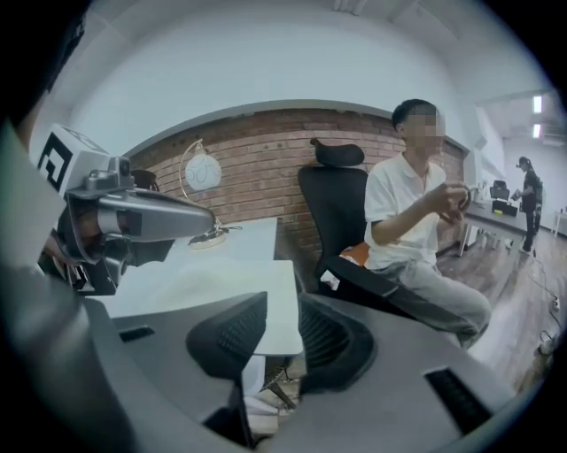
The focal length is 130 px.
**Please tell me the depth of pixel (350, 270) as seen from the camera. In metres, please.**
0.385 metres.

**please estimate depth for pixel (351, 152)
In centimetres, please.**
66.3 centimetres.

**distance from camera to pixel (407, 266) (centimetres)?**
37.3 centimetres.

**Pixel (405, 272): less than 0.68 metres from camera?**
Yes.

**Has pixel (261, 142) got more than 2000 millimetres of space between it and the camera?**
No.

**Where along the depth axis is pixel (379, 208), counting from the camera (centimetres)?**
46.5 centimetres.

